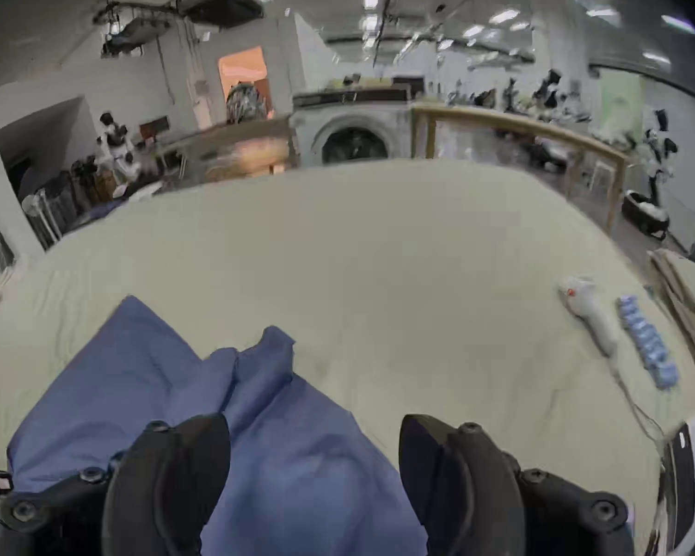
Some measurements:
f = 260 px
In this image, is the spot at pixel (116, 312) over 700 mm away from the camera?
No.

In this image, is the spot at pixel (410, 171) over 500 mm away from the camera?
Yes.

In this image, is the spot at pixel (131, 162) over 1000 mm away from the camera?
Yes.

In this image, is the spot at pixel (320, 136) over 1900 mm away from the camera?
No.

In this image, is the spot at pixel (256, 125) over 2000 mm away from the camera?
No.

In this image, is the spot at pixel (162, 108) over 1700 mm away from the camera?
Yes.

